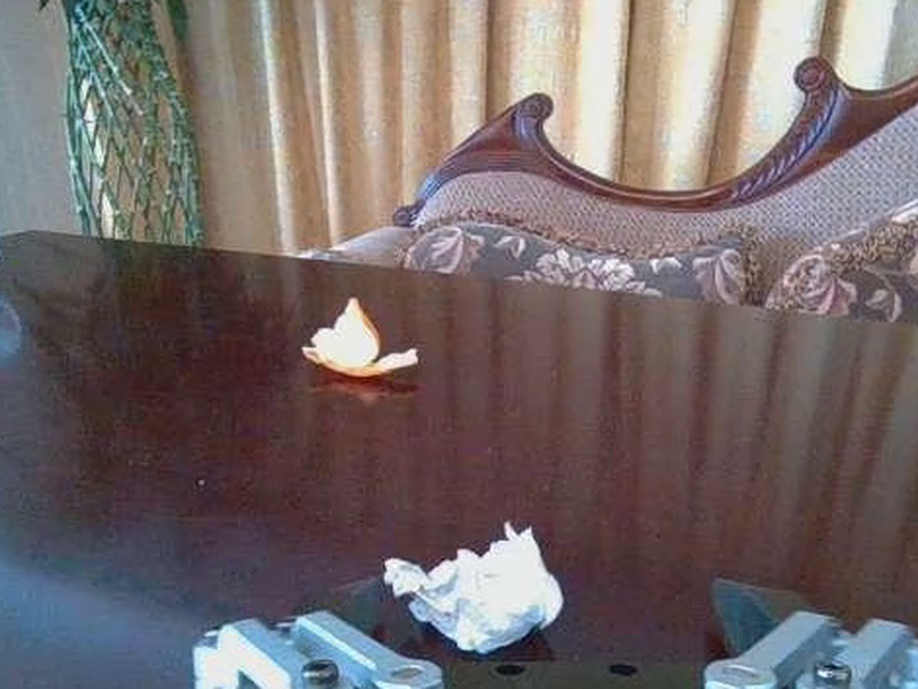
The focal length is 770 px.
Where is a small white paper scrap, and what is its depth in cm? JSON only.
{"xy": [487, 600], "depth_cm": 20.3}
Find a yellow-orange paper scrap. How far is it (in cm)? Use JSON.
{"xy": [344, 348], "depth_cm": 38.7}
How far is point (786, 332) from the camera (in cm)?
44.3
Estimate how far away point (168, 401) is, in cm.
35.7
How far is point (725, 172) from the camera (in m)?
2.078
